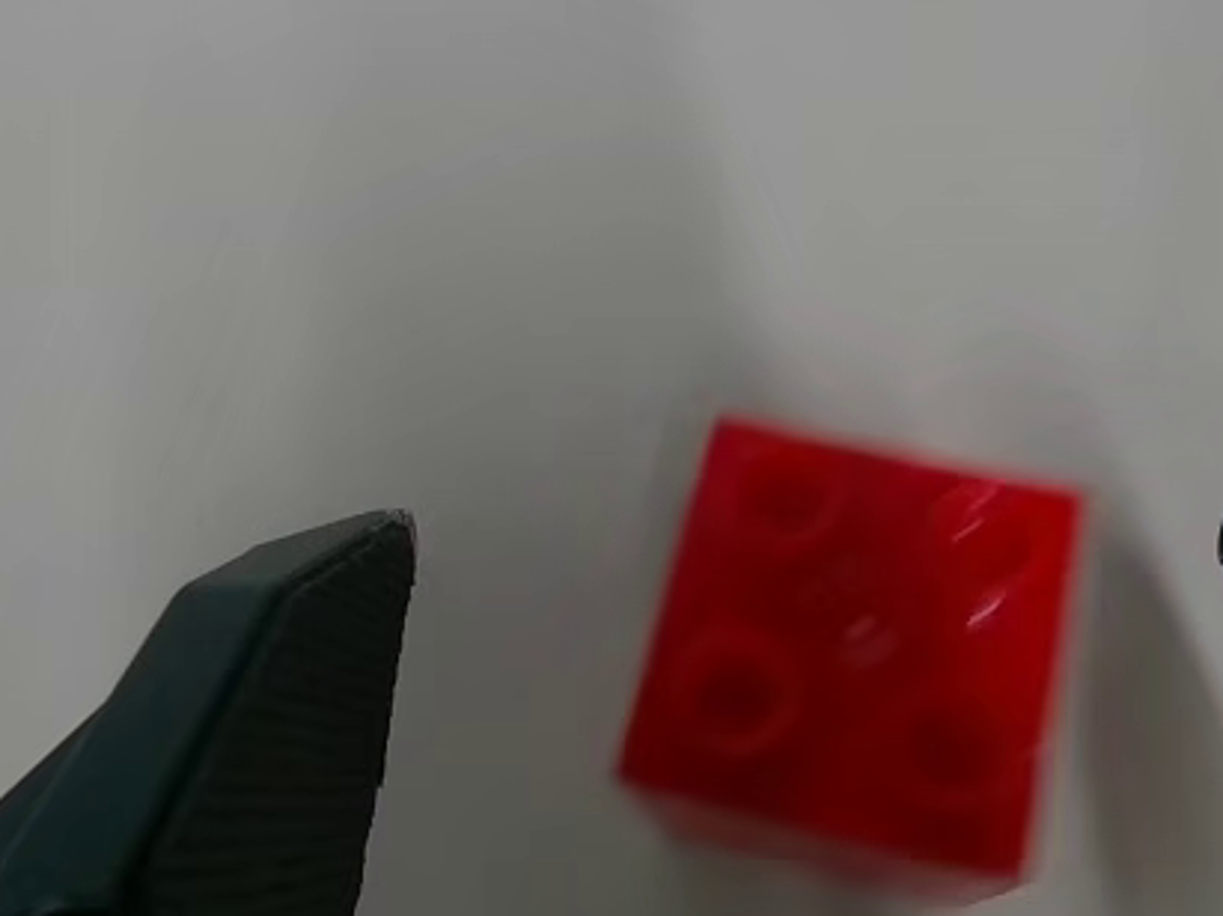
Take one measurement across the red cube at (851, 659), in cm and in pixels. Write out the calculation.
Physical size ≈ 3.1 cm
Edge pixels: (656, 618), (1055, 702)
Size in the image = √((1055 - 656)² + (702 - 618)²) = 408 px
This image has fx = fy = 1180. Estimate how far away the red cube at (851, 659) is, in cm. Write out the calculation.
Distance = focal length · physical size / size in the image = 1180 · 3.1 / 408 = 9.0 cm
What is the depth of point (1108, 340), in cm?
12.3
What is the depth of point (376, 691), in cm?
8.8
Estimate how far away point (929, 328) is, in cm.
12.7
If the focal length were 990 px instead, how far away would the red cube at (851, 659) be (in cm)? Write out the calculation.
Distance = focal length · physical size / size in the image = 990 · 3.1 / 408 = 7.5 cm
